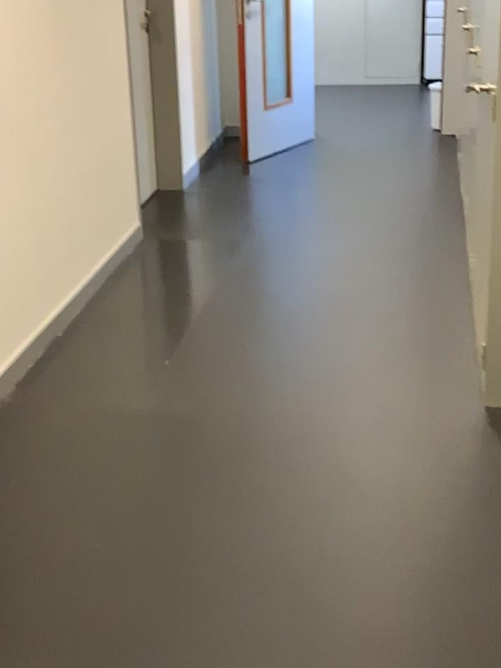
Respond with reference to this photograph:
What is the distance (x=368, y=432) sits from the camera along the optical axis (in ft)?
11.5

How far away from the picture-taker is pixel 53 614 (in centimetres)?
265

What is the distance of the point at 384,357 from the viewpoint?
406 cm

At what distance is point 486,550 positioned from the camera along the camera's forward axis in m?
2.83

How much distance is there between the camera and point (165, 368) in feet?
13.2

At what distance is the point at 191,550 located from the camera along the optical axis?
2.90 m

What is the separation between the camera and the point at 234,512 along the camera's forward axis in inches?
121

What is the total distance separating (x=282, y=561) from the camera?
9.30ft

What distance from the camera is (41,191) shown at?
433 cm
